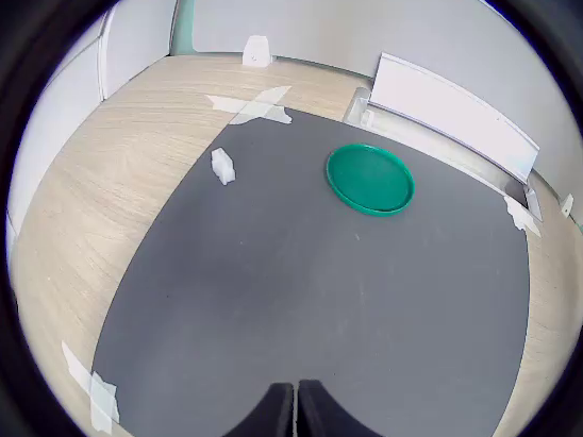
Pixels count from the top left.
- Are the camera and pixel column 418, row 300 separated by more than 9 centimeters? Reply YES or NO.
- YES
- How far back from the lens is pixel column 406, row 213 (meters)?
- 0.256 meters
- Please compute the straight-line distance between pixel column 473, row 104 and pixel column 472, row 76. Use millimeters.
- 50 millimeters
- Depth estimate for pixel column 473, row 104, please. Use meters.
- 0.308 meters
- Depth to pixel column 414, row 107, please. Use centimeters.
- 36.4 centimeters
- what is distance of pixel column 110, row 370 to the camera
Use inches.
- 6.0 inches
